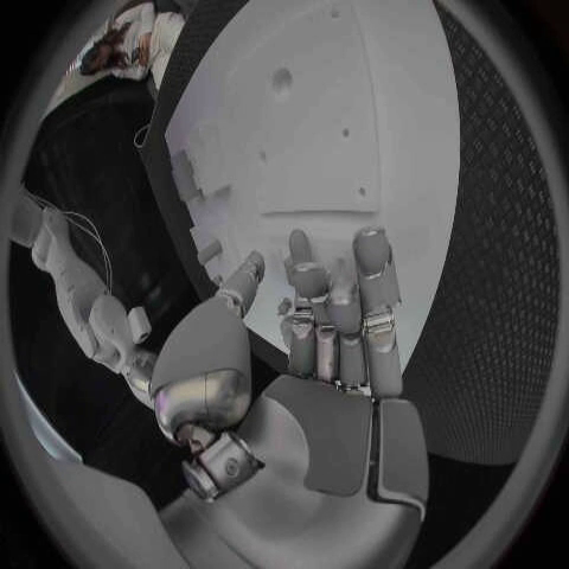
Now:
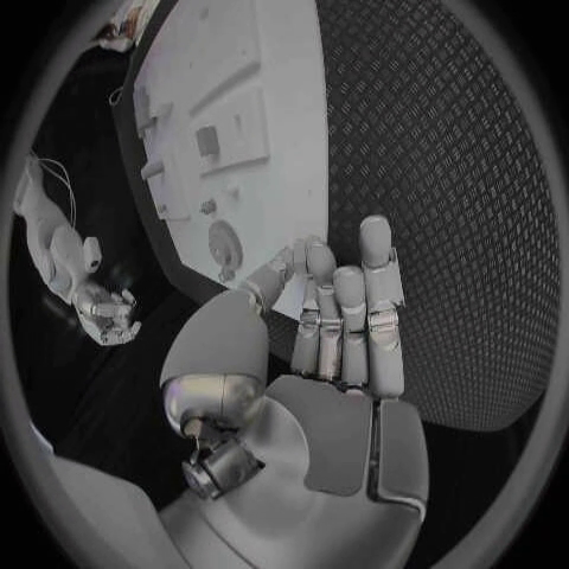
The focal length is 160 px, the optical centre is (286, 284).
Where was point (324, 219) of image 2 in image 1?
[407, 353]
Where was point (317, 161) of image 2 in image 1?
[414, 319]
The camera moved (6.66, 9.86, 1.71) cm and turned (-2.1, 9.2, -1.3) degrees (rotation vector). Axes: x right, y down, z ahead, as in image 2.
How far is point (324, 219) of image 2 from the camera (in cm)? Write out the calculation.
Same point in image 1: (407, 353)
Lens distortion: too large to triangulate
Depth: about 13.3 cm
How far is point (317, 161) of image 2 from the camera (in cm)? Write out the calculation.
Same point in image 1: (414, 319)
Lens distortion: too large to triangulate
Depth: about 11.0 cm
